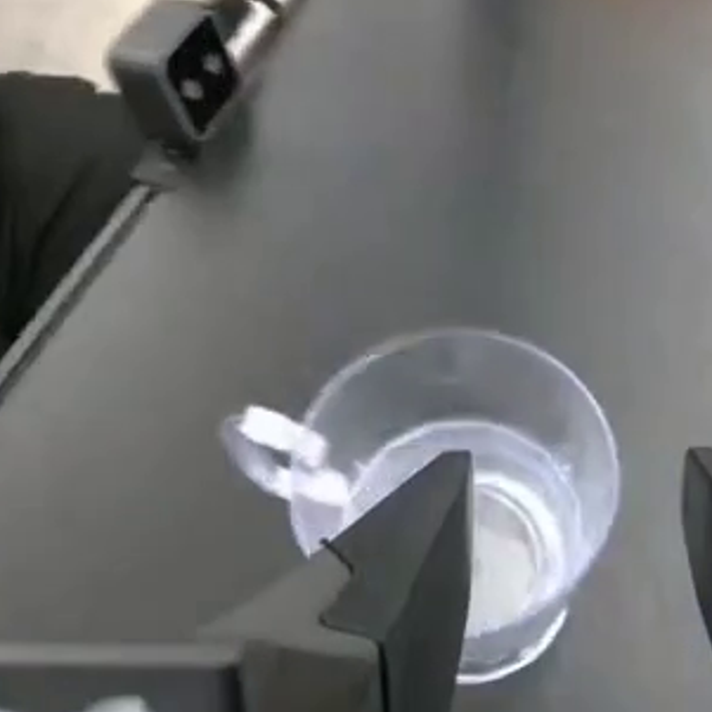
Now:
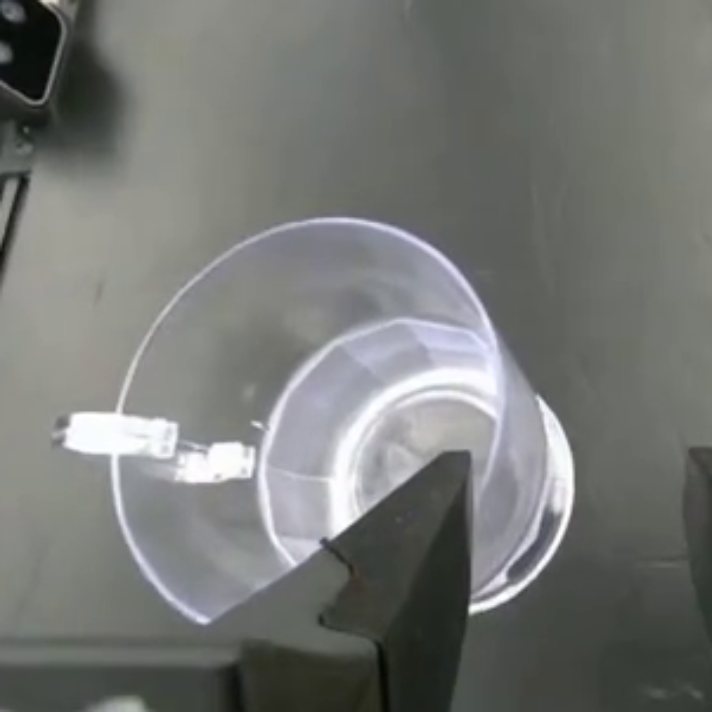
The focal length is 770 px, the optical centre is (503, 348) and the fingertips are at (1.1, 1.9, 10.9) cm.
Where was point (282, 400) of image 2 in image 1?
[387, 452]
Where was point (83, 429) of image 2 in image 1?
[257, 421]
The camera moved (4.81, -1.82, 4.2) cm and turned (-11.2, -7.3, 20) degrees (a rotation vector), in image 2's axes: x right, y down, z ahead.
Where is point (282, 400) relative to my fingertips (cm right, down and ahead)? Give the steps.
Same point in image 1: (387, 452)
Lens distortion: small
With the camera's turn undone = (387, 452) rotated by (11.2, 7.3, -20) degrees = (501, 319)
Parallax in x = 501 − 282 = 219 px
Pixels from centre = 501 − 503 = -2 px
Depth = (focal length × move right − pixels from centre × move ahead) ÷ parallax = (770 × 4.81 − (-2) × 4.2) ÷ 219 = (3703.7 − (-8.4)) ÷ 219 = 3712.1 ÷ 219 = 17.0 cm
Right of the camera = (x − centre x) × depth ÷ focal length = (282 − 503) × 17.0 ÷ 770 = -4.9 cm
Down from the camera = (y − centre y) × depth ÷ focal length = (400 − 348) × 17.0 ÷ 770 = 1.1 cm
Offset = (right, down, depth) − fingertips = (-4.9, 1.1, 17.0) − (1.1, 1.9, 10.9) = (-6.0, -0.8, 6.1) cm
If I closed now, would that point be between the fingertips? no
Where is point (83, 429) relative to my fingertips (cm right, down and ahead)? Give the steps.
Same point in image 1: (257, 421)
Lens distortion: small
With the camera's turn undone = (257, 421) rotated by (11.2, 7.3, -20) degrees = (374, 333)
Parallax in x = 374 − 83 = 291 px
Pixels from centre = 374 − 503 = -129 px
Depth = (focal length × move right − pixels from centre × move ahead) ÷ parallax = (770 × 4.81 − (-129) × 4.2) ÷ 291 = (3703.7 − (-541.8)) ÷ 291 = 4245.5 ÷ 291 = 14.6 cm
Right of the camera = (x − centre x) × depth ÷ focal length = (83 − 503) × 14.6 ÷ 770 = -8.0 cm
Down from the camera = (y − centre y) × depth ÷ focal length = (429 − 348) × 14.6 ÷ 770 = 1.5 cm
Offset = (right, down, depth) − fingertips = (-8.0, 1.5, 14.6) − (1.1, 1.9, 10.9) = (-9.1, -0.4, 3.7) cm
If I closed now, would that point be between the fingertips? no
